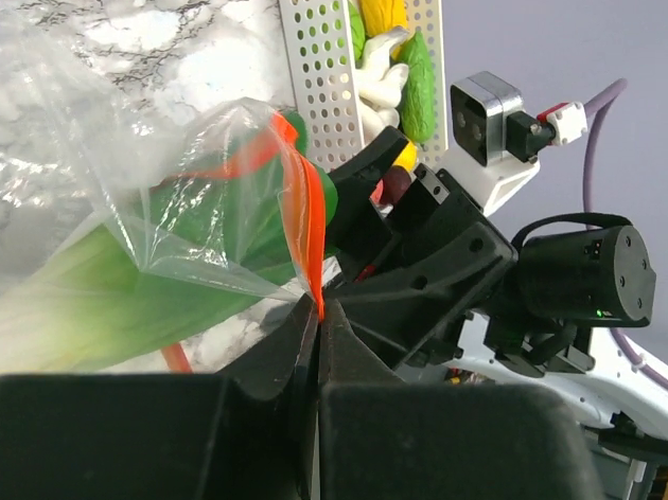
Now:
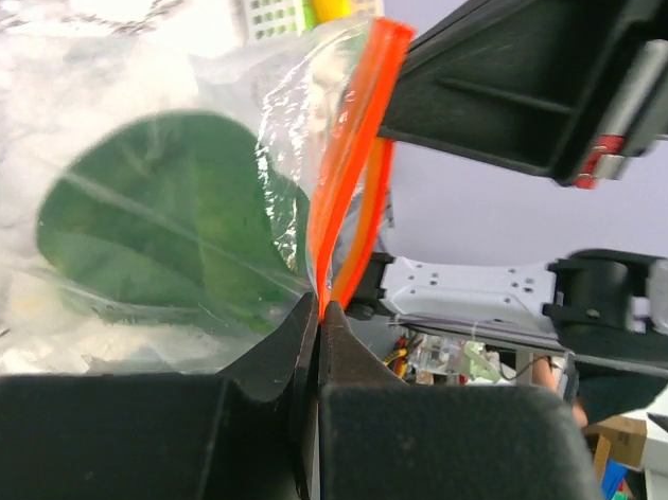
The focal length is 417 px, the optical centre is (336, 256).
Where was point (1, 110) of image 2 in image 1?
[3, 170]
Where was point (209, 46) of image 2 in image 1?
[244, 68]
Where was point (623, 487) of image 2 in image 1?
out of view
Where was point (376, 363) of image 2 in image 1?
on the gripper
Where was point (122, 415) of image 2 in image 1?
on the gripper
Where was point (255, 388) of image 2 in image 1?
on the gripper
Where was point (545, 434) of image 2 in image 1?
on the gripper
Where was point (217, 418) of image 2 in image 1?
on the gripper
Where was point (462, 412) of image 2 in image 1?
on the gripper
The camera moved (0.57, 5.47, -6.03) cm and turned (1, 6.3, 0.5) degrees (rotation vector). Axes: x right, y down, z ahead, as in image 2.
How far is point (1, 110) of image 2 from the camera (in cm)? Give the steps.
Same point in image 1: (3, 170)
Lens distortion: small
With the camera's turn undone = (3, 170) rotated by (-1, -6.3, -0.5) degrees = (-79, 173)
Shift in x = -79 - 1 = -80 px
Pixels from centre = -79 - 336 = -415 px
Depth = (focal length * move right - pixels from centre * move ahead) / shift = (417 * 0.57 - (-415) * (-6.03)) / (-80) = (237.69 - 2502.45) / (-80) = -2264.76 / (-80) = 28.3 cm
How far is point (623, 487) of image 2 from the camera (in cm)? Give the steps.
Same point in image 1: out of view, so can't triangulate
Estimated depth: about 228.3 cm
